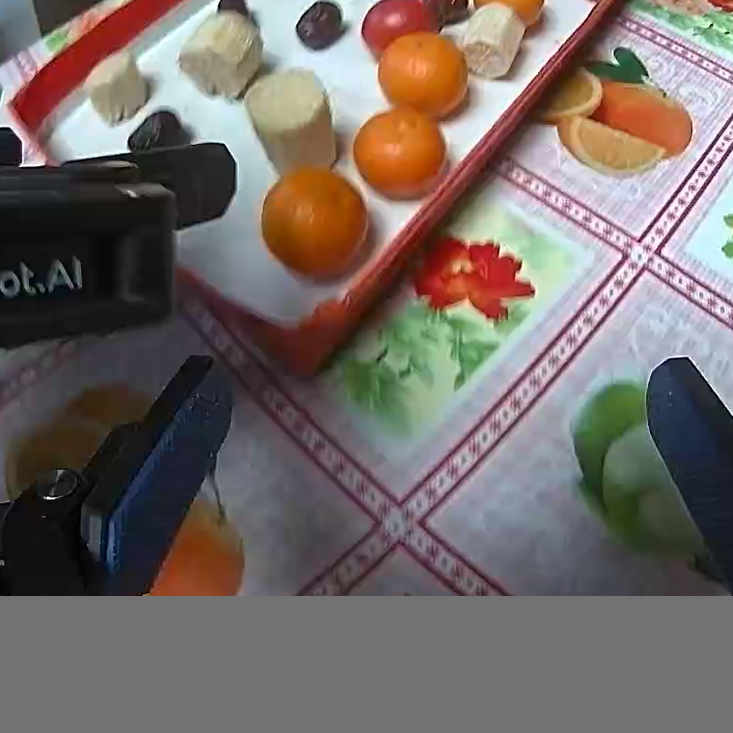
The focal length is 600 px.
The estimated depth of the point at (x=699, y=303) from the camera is 182 millimeters.
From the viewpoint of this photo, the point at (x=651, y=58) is 245 millimeters away.
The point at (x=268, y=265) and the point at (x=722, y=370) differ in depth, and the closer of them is the point at (x=722, y=370).
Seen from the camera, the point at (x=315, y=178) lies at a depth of 187 millimeters.
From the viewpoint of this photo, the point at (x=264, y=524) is 165 millimeters away.
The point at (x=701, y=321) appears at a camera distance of 178 millimeters.
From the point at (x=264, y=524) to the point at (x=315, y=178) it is 108 millimeters.
